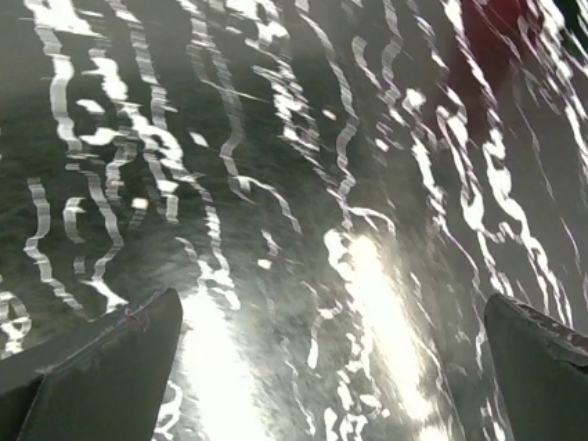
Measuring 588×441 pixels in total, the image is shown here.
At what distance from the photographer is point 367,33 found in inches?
17.26

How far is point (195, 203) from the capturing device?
364 mm

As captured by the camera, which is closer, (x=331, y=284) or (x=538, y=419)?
(x=538, y=419)

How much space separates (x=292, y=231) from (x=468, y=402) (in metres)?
0.197

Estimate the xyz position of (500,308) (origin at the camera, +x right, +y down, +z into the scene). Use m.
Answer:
(0.055, 0.024, 0.139)

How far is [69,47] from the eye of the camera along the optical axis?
0.354m

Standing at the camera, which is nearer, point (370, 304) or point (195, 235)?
point (195, 235)

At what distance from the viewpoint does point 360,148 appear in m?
0.417

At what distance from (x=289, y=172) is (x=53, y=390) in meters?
0.314

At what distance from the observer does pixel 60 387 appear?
0.090 m

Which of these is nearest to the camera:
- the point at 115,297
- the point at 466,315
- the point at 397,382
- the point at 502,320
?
the point at 502,320

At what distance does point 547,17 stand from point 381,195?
0.921ft

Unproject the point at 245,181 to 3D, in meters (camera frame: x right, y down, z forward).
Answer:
(-0.033, -0.027, 0.379)

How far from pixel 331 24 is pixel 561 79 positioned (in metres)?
0.249

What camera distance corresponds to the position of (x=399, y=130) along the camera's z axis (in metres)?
0.433

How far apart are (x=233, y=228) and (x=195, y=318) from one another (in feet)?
0.211

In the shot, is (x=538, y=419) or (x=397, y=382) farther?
(x=397, y=382)

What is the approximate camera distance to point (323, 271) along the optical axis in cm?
38.8

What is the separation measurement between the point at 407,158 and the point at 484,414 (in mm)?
215

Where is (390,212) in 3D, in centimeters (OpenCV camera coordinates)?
(7.6, -0.6, 41.7)

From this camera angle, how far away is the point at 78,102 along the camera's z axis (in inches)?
13.76

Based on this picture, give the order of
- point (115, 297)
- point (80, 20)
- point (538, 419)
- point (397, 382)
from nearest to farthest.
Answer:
point (538, 419) < point (115, 297) < point (80, 20) < point (397, 382)

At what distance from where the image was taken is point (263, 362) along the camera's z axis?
1.185 feet
